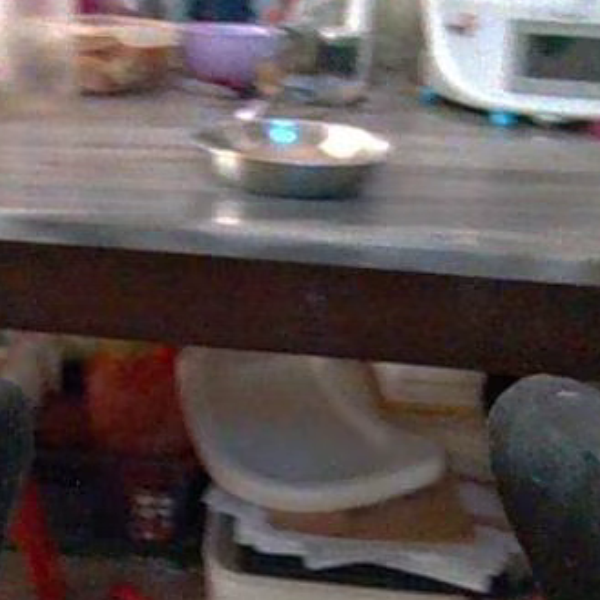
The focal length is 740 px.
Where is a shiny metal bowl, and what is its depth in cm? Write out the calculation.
Pixel: (340, 163)
Opposite edges: (205, 150), (374, 165)
Span in pixels = √((374 - 205)² + (165 - 150)²) = 170 px
Physical span ≈ 10.5 cm
Depth = focal length × physical span / span in pixels = 740 × 10.5 / 170 = 45.7 cm
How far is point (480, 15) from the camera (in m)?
0.706
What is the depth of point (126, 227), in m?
0.392
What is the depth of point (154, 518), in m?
1.020
